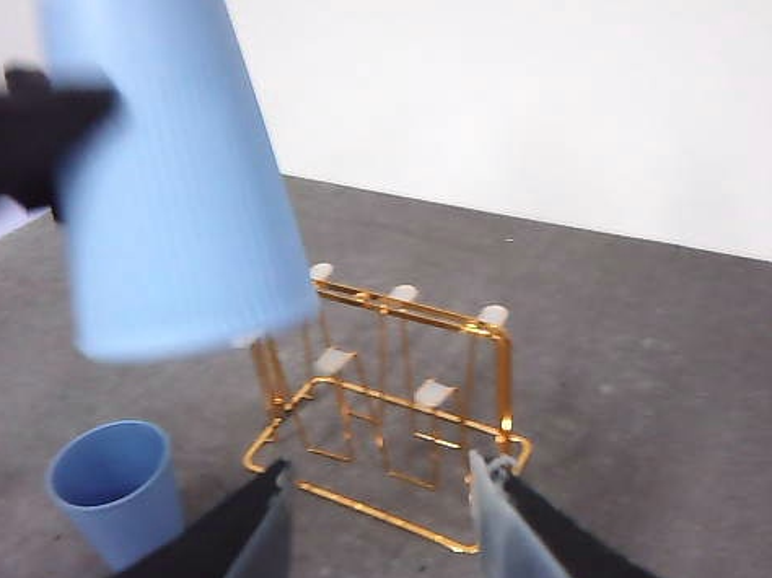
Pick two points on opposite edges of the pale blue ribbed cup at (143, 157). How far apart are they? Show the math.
Physical size ≈ 7.2 cm
Opposite edges: (65, 166), (269, 144)
Size in pixels = √((269 − 65)² + (166 − 144)²) = 205 px
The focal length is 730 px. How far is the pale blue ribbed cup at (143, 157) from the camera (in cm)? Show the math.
Distance from the camera = focal length × physical size / size in pixels = 730 × 7.2 / 205 = 25.6 cm
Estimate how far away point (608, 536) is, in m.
0.559
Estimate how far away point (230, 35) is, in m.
0.279
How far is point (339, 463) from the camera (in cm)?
63.8
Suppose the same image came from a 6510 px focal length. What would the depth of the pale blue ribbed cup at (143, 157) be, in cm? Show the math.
Distance from the camera = focal length × physical size / size in pixels = 6510 × 7.2 / 205 = 228.6 cm
